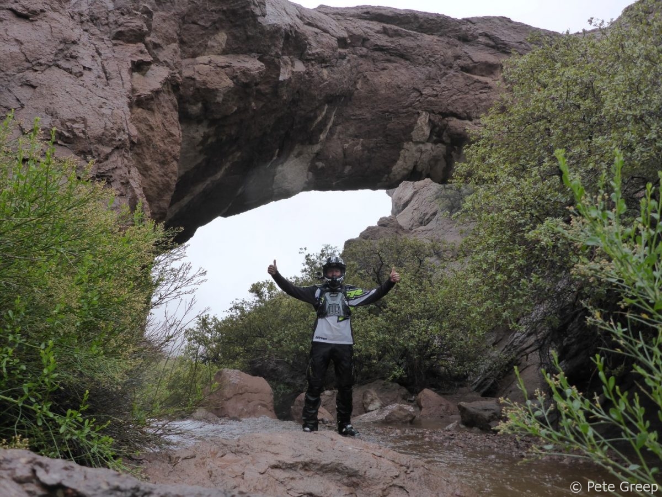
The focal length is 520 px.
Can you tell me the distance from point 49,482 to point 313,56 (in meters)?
12.7

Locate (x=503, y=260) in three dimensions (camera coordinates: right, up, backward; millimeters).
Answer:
(2379, -164, -7234)

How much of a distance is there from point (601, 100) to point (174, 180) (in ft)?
26.1

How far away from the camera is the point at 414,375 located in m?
15.6

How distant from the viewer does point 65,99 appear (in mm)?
8281

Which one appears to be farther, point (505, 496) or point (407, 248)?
point (407, 248)

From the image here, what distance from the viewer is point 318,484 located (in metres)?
4.13

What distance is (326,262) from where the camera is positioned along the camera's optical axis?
651 centimetres

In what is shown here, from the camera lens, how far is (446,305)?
13891mm

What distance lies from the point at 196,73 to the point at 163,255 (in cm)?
705

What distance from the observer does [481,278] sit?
7625 millimetres

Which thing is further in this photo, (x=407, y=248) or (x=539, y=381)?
(x=407, y=248)

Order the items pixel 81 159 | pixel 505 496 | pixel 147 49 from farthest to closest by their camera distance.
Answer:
pixel 147 49 > pixel 81 159 > pixel 505 496

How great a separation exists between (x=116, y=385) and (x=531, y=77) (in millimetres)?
10376

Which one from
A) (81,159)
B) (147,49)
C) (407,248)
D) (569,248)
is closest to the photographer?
(569,248)

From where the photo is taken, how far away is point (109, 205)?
434cm

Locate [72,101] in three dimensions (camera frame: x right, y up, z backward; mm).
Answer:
(-4117, 2342, -8352)

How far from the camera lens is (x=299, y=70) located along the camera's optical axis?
1290 cm

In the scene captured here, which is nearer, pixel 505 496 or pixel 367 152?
pixel 505 496

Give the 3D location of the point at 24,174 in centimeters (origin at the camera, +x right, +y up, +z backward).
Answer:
(-243, 59, -416)

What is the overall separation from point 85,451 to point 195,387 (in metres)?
1.50

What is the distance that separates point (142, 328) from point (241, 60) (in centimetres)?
861

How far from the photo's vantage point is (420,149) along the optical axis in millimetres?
15602
